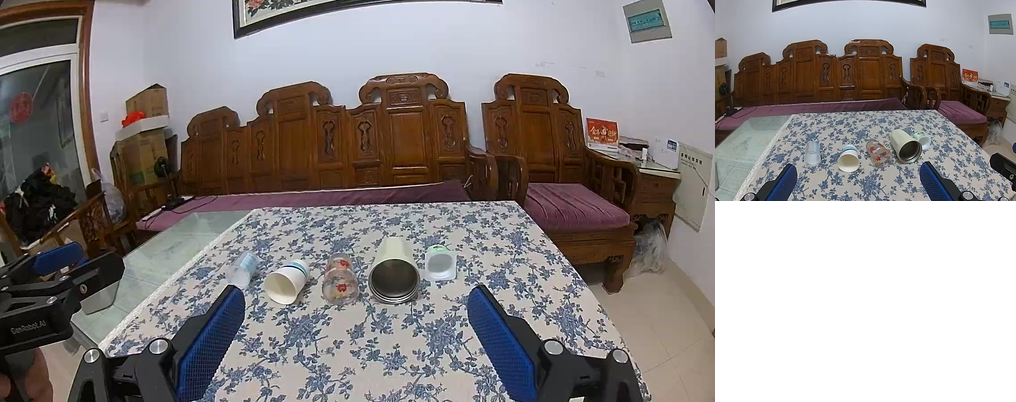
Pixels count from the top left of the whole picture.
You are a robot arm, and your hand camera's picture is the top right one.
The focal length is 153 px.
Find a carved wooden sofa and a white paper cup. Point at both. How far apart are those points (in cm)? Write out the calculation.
Carved wooden sofa: at (819, 81), depth ≈ 155.2 cm
White paper cup: at (848, 159), depth ≈ 47.2 cm
Difference across the image ≈ 66.5 cm
Depth difference = 155.2 - 47.2 = 108.0 cm
Total distance = sqrt(difference across the image^2 + depth difference^2) = sqrt(66.5^2 + 108.0^2) = 126.8 cm
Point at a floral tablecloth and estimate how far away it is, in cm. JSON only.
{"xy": [859, 200], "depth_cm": 37.4}
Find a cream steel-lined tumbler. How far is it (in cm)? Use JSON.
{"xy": [905, 145], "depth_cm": 50.9}
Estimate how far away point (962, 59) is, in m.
1.531
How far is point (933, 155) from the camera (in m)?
0.542
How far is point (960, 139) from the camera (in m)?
0.628
